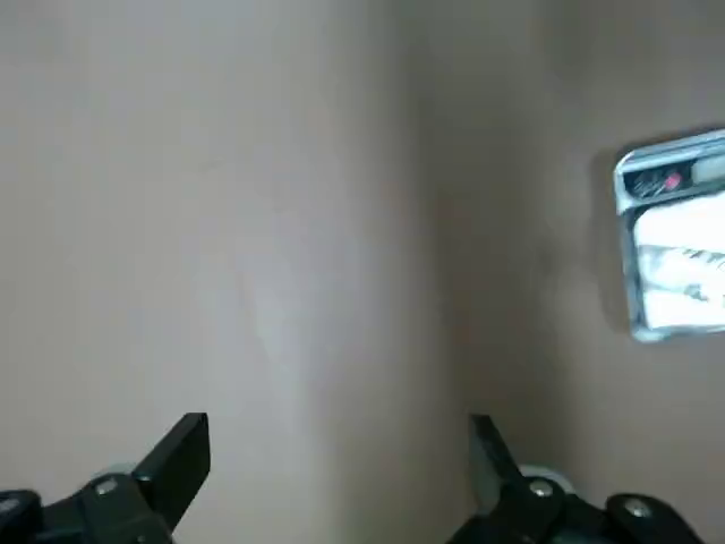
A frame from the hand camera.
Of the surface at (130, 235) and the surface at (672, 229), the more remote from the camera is the surface at (130, 235).
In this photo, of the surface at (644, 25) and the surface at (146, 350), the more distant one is the surface at (146, 350).
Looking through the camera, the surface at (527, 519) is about 0.086 m away.
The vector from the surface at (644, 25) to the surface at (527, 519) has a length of 0.526 m.
